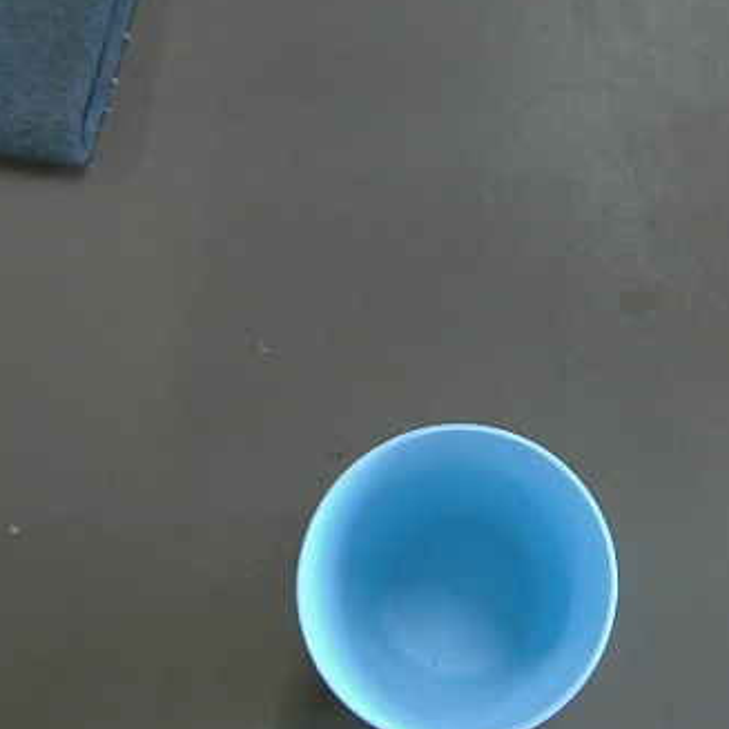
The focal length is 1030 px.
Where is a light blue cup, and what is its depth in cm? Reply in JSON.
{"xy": [460, 551], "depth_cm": 33.0}
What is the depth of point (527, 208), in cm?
35.7
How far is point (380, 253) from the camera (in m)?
0.35
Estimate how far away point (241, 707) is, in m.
0.32
